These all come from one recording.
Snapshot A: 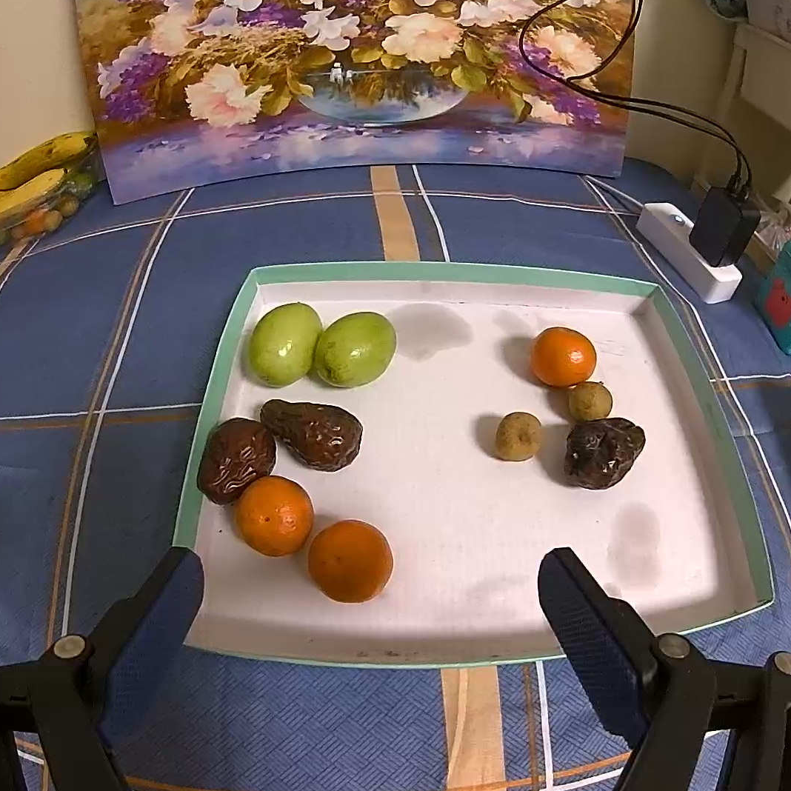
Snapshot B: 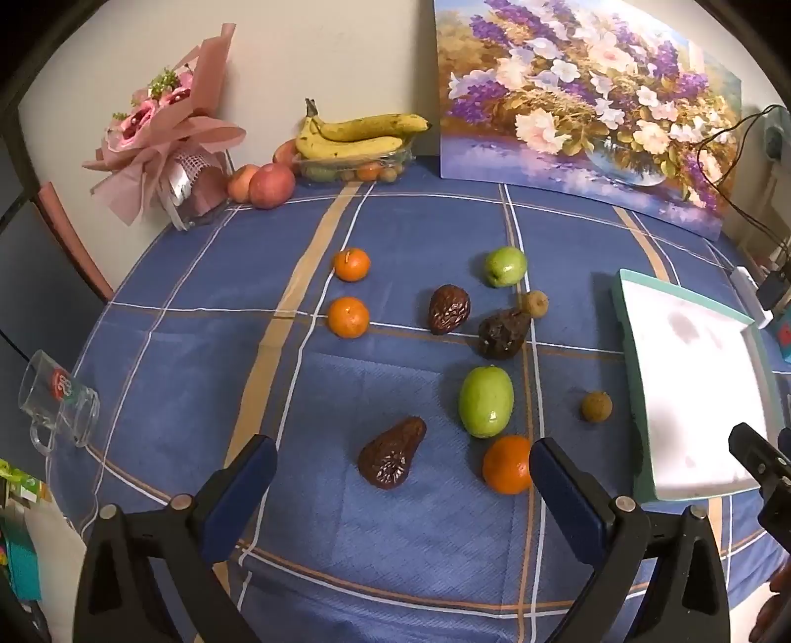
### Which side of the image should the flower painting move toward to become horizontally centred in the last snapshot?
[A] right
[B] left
B

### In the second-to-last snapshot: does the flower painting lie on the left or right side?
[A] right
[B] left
B

